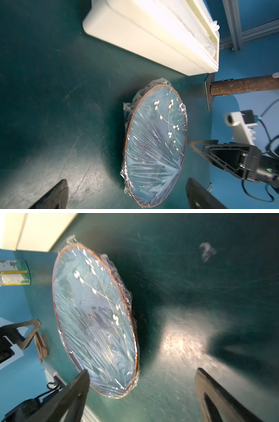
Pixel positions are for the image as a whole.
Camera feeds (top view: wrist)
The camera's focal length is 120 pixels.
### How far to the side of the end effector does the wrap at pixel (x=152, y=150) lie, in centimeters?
right by 4.6 cm

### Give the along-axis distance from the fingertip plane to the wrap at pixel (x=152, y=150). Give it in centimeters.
10.1 cm

